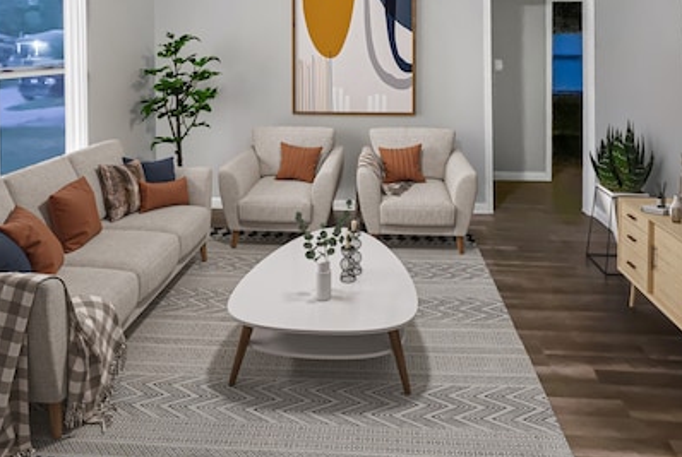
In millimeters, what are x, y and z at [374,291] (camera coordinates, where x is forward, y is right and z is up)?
(4098, 166, -313)

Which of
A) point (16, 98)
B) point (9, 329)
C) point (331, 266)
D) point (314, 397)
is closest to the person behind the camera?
point (9, 329)

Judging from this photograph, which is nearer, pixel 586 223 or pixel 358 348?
pixel 358 348

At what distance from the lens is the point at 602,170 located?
5839 mm

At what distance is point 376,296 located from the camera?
402cm

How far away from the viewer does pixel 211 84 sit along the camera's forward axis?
776 cm

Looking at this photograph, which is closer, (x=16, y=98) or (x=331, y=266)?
(x=331, y=266)

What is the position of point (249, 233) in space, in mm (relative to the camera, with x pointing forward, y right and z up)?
(6789, -749, -41)

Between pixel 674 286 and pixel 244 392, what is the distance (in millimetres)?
2178

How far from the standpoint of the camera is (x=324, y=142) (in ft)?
23.6

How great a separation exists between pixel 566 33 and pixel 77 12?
5876mm

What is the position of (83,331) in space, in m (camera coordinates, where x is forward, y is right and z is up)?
(3.33, -1.03, -0.41)

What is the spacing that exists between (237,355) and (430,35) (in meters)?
4.58

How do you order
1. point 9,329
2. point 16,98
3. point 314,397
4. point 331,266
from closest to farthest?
point 9,329 < point 314,397 < point 331,266 < point 16,98

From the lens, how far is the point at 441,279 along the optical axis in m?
5.46

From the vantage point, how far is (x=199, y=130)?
7.84 metres

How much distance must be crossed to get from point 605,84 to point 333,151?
2394 millimetres

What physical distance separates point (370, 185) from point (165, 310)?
2.05 metres

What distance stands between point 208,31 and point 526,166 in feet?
13.5

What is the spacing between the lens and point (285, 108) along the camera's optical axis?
772cm

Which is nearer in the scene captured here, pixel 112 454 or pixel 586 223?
pixel 112 454

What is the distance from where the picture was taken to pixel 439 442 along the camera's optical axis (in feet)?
10.6

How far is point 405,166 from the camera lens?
6883 mm
